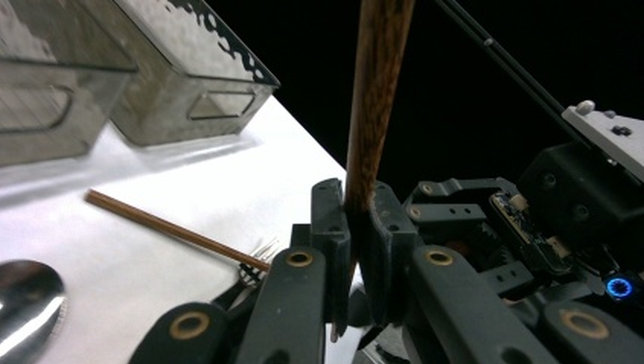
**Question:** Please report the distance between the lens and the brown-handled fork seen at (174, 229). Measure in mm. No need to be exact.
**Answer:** It's roughly 225 millimetres from the lens.

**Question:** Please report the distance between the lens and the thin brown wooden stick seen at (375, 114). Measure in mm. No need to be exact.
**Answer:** It's roughly 69 millimetres from the lens.

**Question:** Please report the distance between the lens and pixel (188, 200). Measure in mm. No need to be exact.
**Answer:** It's roughly 261 millimetres from the lens.

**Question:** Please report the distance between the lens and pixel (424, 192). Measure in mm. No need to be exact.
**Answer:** It's roughly 175 millimetres from the lens.

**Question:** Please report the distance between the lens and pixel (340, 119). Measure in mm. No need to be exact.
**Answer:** It's roughly 1166 millimetres from the lens.

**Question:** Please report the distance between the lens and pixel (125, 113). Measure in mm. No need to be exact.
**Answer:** It's roughly 250 millimetres from the lens.

